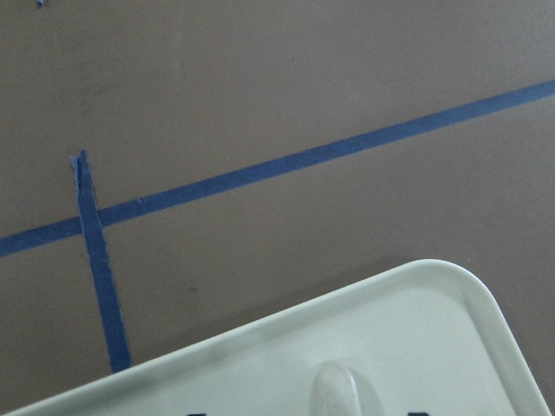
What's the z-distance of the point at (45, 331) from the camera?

19.4 cm.

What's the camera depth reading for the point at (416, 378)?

19.7 cm.

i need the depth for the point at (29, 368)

18.9 cm.

